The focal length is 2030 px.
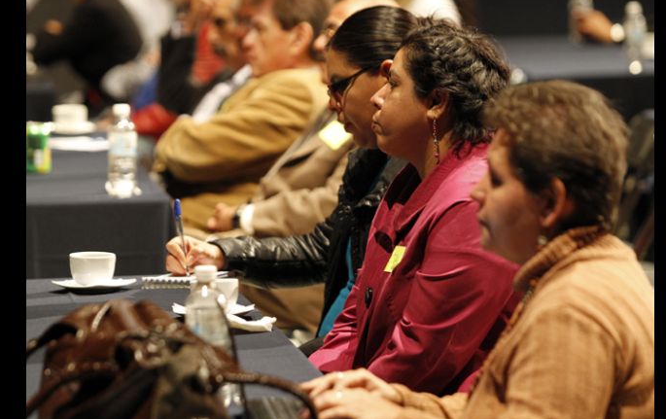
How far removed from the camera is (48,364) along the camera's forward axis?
8.97 ft

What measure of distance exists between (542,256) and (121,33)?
431 inches

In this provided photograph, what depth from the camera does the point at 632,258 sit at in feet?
9.23

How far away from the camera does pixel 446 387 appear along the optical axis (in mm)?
3572

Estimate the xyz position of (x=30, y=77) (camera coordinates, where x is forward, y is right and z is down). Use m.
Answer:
(14.38, -2.14, -0.93)

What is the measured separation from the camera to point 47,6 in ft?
53.5

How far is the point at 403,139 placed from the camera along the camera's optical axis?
3.90 meters

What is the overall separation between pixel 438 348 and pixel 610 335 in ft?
3.16

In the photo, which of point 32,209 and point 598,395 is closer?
point 598,395

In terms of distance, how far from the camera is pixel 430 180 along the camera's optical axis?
3.84 meters

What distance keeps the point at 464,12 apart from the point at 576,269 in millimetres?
5537

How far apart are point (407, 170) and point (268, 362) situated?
0.74 m

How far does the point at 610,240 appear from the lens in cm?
278

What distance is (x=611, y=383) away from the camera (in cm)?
259

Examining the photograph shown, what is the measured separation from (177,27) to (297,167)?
5244 mm

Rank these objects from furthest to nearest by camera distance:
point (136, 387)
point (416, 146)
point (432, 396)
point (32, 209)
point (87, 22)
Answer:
point (87, 22), point (32, 209), point (416, 146), point (432, 396), point (136, 387)

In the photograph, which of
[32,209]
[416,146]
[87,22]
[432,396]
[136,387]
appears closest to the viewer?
[136,387]

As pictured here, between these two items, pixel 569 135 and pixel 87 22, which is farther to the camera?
pixel 87 22

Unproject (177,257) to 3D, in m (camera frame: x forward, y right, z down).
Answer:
(4.67, -0.36, 0.11)

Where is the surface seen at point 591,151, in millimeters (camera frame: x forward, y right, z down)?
(2683, 341, -77)

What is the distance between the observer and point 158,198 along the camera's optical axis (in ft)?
20.7

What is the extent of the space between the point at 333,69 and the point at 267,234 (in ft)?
4.40

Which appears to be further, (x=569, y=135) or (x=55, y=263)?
(x=55, y=263)
